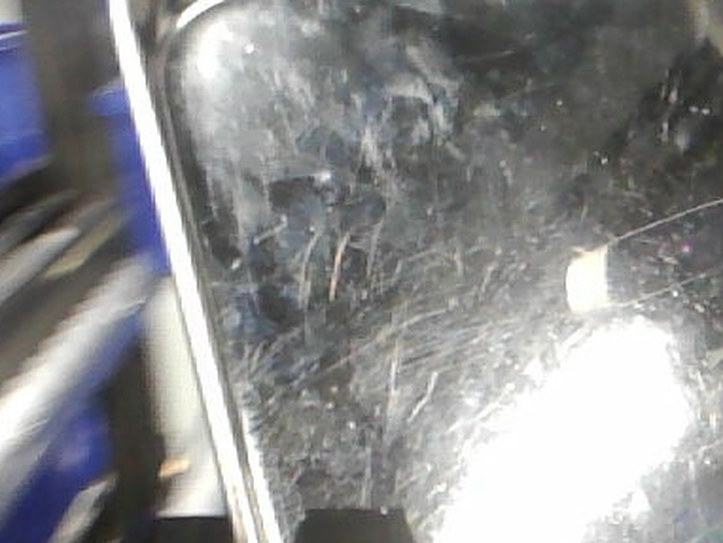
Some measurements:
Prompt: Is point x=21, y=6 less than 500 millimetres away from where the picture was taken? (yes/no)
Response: no

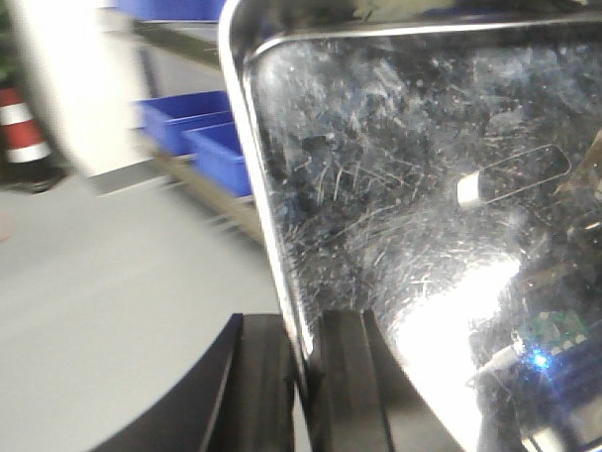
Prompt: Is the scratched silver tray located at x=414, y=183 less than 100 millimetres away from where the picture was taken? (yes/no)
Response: no

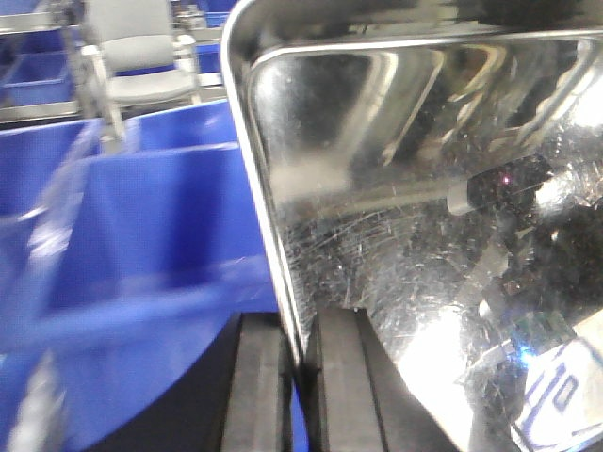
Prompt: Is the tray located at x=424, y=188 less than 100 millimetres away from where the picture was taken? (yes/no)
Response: no

